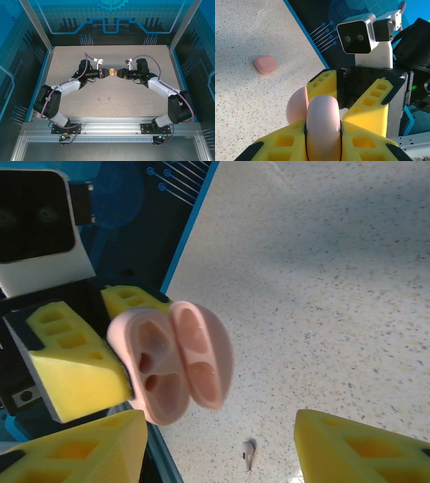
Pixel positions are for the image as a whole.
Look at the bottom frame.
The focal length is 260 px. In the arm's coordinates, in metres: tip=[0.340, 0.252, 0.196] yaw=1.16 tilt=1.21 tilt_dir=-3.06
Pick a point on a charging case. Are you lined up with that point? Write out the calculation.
Charging case: at (171, 358)
Going straight down, the gripper lands at: (413, 446)
Error right in the picture ≈ -0.014 m
Error up in the picture ≈ 0.025 m
Picture right, in the arm's axes = (cos(yaw), sin(yaw)) = (cos(1.16), sin(1.16)) = (0.399, 0.917)
Picture up, in the arm's axes = (-sin(yaw), cos(yaw)) = (-0.917, 0.399)
Move = error right × picture right + error up × picture up = -0.014 × (0.399, 0.917) + 0.025 × (-0.917, 0.399) = (-0.029, -0.003) m
New position = tip + move = (0.340, 0.252) + (-0.029, -0.003) = (0.311, 0.249) m
Length of the move = √((-0.029)² + (-0.003)²) = 0.029 m
Lined up (within 0.02 m)? 0.029 ≥ 0.02, so no
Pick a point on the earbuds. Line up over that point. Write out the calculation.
Earbuds: at (248, 453)
Going straight down, the gripper lands at: (413, 446)
Error right in the picture ≈ -0.166 m
Error up in the picture ≈ 0.003 m
Picture right, in the arm's axes = (cos(yaw), sin(yaw)) = (cos(1.16), sin(1.16)) = (0.399, 0.917)
Picture up, in the arm's axes = (-sin(yaw), cos(yaw)) = (-0.917, 0.399)
Move = error right × picture right + error up × picture up = -0.166 × (0.399, 0.917) + 0.003 × (-0.917, 0.399) = (-0.069, -0.151) m
New position = tip + move = (0.340, 0.252) + (-0.069, -0.151) = (0.271, 0.101) m
Length of the move = √((-0.069)² + (-0.151)²) = 0.166 m
Already lined up (within 0.02 m)? 0.166 ≥ 0.02, so no
